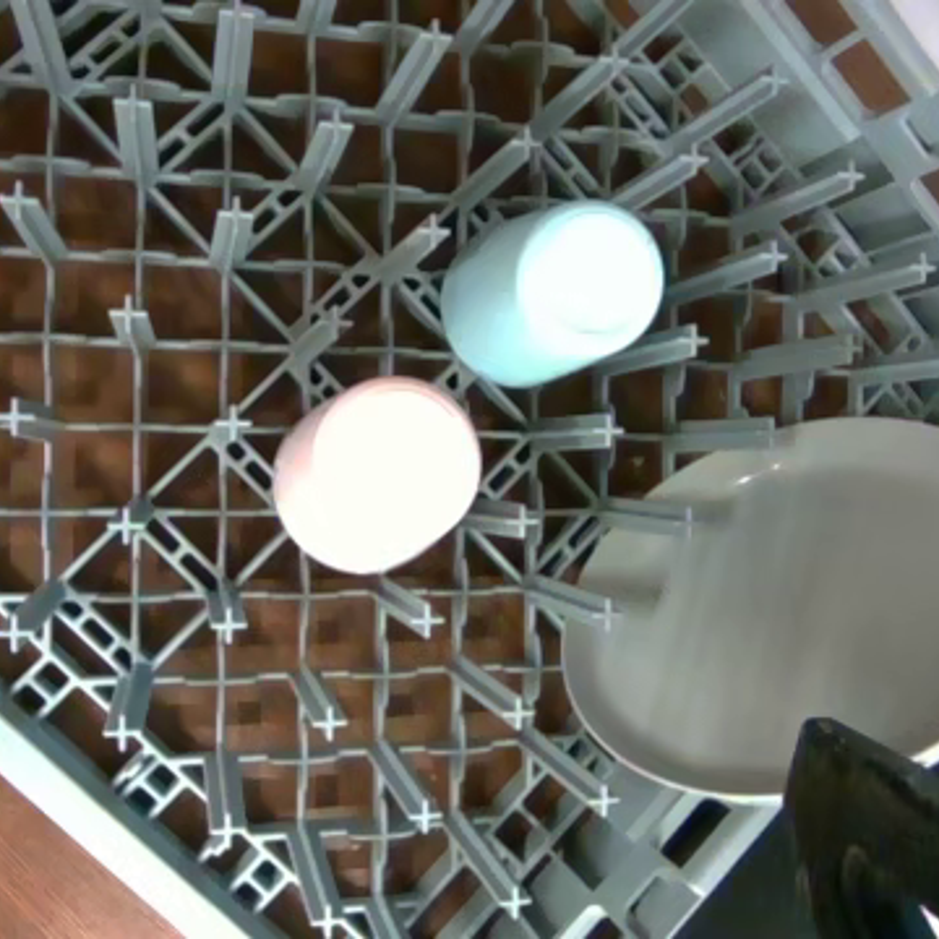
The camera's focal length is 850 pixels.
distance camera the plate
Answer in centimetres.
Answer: 32.6 centimeters
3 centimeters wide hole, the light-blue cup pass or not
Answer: no
